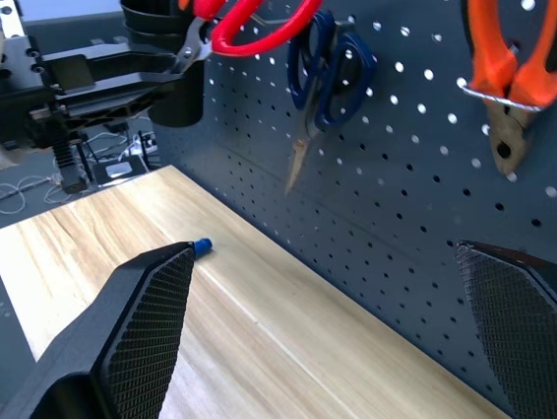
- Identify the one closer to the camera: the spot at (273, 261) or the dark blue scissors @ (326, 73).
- the dark blue scissors @ (326, 73)
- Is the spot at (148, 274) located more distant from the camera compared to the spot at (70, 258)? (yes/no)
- no
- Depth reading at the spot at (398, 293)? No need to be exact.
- 373 mm
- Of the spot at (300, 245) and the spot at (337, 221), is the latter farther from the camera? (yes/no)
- no
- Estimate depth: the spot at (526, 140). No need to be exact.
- 209 mm
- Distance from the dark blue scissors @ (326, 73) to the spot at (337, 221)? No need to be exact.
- 164 mm
